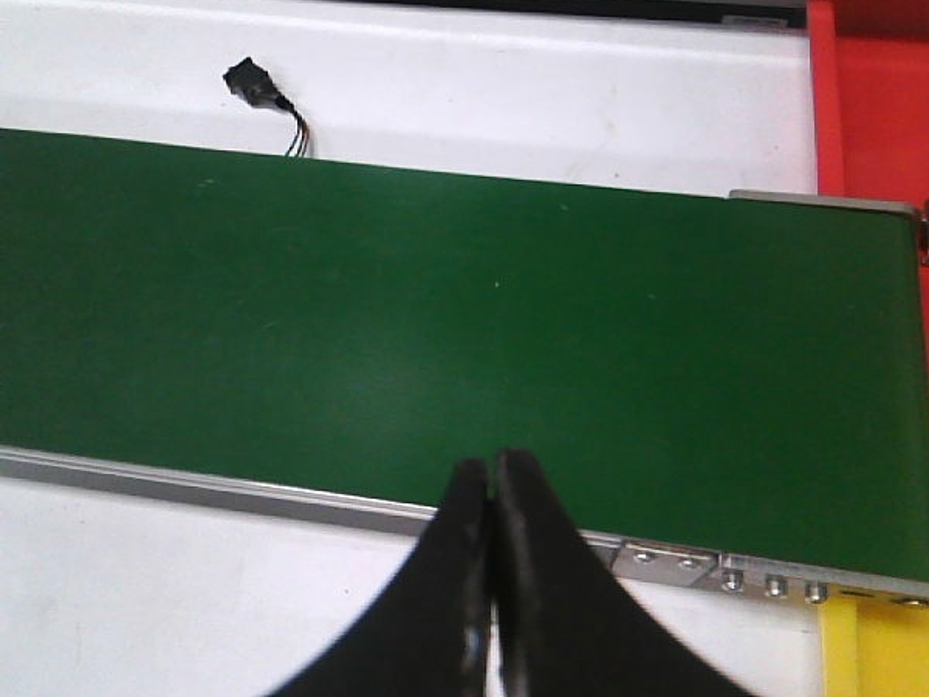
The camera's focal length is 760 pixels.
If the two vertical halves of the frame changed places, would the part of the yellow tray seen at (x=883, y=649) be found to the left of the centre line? yes
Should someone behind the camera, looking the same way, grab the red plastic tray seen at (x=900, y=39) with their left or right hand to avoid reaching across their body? right
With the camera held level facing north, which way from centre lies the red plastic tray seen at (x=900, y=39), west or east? east
